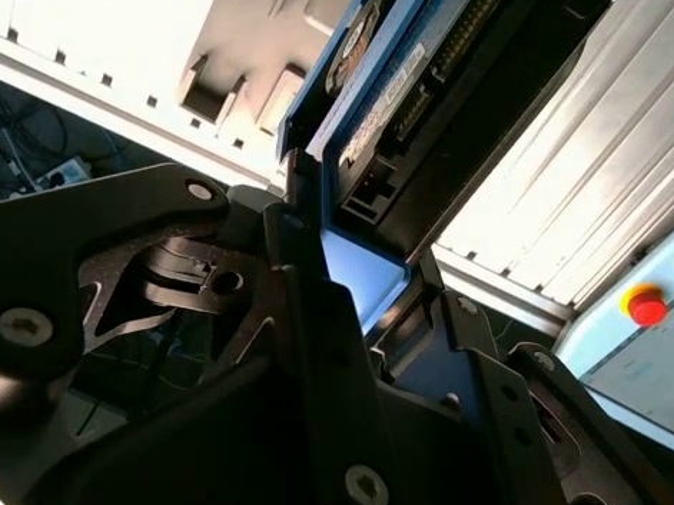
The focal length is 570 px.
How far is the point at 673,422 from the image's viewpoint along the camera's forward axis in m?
0.607

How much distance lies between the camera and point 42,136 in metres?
1.324

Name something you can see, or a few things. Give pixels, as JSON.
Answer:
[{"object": "disk", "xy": [424, 45]}]

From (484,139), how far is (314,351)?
2.65 inches

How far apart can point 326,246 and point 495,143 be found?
0.043m

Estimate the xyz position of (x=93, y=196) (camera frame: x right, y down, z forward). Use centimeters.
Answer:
(-4.1, -0.9, 9.3)

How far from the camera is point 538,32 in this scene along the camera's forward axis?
11.6cm

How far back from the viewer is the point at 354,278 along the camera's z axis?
13.3 cm

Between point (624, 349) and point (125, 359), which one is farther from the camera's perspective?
point (125, 359)

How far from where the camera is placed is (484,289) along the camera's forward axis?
56.0 cm

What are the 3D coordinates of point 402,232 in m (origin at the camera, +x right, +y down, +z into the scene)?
(0.015, -0.005, 0.135)

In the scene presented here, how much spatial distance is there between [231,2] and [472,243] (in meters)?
0.296

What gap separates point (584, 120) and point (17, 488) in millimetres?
494

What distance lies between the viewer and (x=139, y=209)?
0.095 metres

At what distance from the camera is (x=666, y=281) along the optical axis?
51.0 cm

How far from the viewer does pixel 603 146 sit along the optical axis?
484mm

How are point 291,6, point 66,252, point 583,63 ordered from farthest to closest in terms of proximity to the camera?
point 583,63 > point 291,6 > point 66,252

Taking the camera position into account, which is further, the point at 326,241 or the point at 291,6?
the point at 291,6
